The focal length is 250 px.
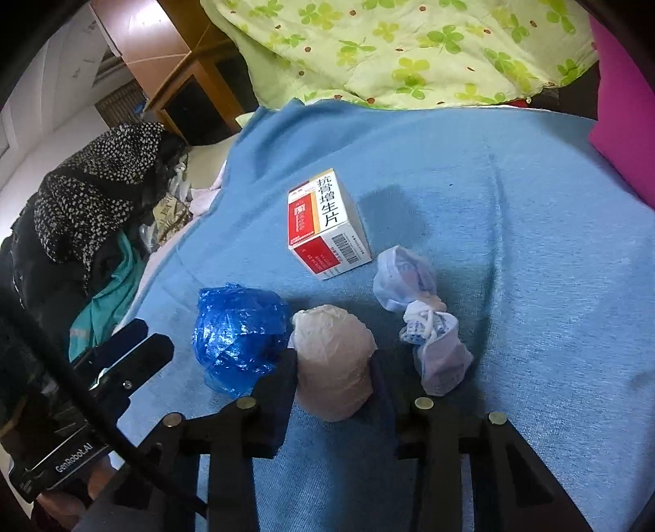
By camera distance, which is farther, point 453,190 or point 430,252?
point 453,190

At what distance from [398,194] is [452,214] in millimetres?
62

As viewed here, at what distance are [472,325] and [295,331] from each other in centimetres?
9.7

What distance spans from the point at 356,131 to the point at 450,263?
0.358 metres

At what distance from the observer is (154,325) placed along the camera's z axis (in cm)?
28.9

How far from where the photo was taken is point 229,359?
129 millimetres

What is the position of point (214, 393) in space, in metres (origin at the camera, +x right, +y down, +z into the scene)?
(-0.097, 0.088, 0.181)

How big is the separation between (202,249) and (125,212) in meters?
0.406

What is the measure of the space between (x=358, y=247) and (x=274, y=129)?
0.383 metres

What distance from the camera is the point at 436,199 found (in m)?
0.196

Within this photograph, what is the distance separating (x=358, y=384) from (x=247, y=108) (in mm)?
974

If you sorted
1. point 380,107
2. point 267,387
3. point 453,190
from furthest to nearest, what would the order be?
point 380,107 > point 453,190 > point 267,387

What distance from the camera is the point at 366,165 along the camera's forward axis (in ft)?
0.956

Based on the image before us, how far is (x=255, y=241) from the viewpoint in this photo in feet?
0.932

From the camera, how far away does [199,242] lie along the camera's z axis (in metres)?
0.379

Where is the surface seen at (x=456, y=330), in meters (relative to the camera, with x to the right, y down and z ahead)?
(0.056, 0.019, 0.101)

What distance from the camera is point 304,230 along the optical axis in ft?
0.566

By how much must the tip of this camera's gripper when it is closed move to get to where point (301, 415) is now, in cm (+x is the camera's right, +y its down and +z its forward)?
(-1.9, 4.1, 1.0)

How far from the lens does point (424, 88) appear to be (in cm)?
42.0

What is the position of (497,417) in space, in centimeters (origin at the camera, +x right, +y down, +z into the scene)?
(5.7, 4.4, 6.4)

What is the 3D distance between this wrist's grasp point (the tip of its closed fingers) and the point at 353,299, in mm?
57

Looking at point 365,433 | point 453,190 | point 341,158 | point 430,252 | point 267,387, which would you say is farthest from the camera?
point 341,158

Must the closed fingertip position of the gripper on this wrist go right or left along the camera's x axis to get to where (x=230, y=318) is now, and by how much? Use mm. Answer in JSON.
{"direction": "left", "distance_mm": 58}

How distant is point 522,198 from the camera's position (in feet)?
0.512

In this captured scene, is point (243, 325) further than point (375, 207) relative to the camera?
No

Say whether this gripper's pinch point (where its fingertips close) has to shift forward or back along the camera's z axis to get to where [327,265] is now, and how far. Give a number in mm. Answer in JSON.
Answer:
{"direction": "forward", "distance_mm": 58}

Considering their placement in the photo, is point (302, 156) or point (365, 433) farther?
point (302, 156)
